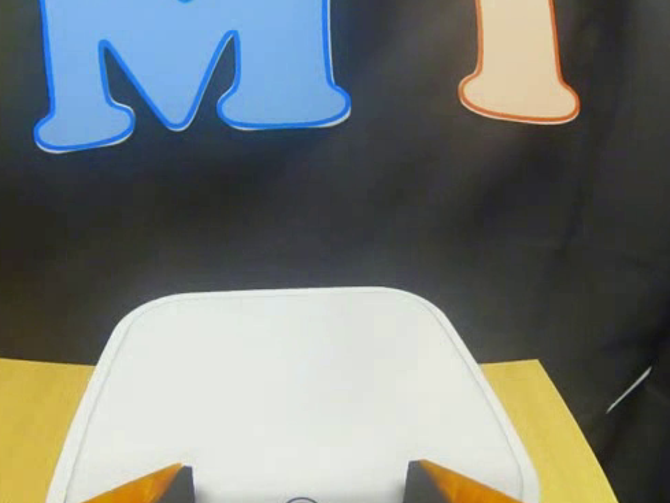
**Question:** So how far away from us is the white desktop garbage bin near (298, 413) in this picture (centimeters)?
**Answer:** The white desktop garbage bin near (298, 413) sits 19.0 centimeters from the camera.

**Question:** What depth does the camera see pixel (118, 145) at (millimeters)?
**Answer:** Pixel (118, 145) has a depth from the camera of 412 millimeters.

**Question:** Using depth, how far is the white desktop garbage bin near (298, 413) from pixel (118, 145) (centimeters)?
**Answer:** The actual distance between the white desktop garbage bin near (298, 413) and pixel (118, 145) is close to 37.4 centimeters.

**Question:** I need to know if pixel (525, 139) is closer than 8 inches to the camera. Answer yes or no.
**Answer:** No

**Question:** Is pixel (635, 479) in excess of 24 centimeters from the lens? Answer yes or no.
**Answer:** Yes

